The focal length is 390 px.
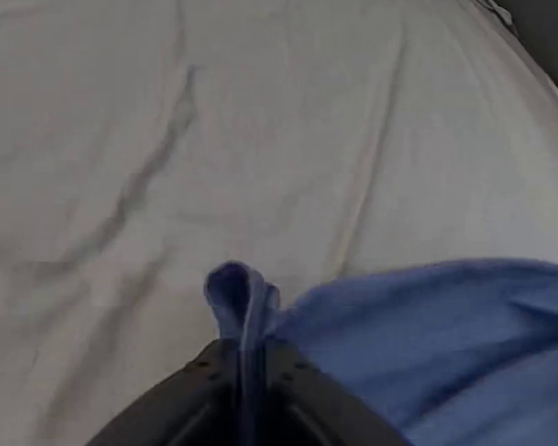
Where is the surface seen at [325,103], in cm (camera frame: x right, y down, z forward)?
(5.5, -13.7, 43.8)

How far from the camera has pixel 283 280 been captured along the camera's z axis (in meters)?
0.308

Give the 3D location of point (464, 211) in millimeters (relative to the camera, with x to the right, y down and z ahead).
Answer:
(229, -9, 453)

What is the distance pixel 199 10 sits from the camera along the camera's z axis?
0.432 metres

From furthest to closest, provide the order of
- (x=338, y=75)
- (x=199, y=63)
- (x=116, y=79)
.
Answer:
(x=338, y=75) → (x=199, y=63) → (x=116, y=79)

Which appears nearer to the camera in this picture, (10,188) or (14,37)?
(10,188)

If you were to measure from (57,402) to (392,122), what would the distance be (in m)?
0.457

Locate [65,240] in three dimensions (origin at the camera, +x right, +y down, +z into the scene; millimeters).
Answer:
(-148, 15, 249)

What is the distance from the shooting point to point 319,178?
1.231 ft

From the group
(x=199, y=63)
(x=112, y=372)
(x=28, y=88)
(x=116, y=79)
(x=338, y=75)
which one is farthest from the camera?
(x=338, y=75)

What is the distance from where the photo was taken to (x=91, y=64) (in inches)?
12.86

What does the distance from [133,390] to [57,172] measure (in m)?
0.169

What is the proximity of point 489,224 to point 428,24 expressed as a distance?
49.8cm

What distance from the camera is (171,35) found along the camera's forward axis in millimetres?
389

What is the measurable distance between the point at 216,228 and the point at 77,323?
0.127 meters

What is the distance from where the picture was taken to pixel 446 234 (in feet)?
1.372

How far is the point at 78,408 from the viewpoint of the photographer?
8.07 inches

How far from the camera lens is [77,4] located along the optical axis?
0.355 meters

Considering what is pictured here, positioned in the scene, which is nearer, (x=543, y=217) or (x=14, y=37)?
(x=14, y=37)

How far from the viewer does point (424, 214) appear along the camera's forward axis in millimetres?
417

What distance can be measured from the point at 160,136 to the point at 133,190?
0.200 feet

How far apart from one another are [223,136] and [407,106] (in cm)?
29.3

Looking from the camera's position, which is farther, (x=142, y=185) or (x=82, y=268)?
(x=142, y=185)
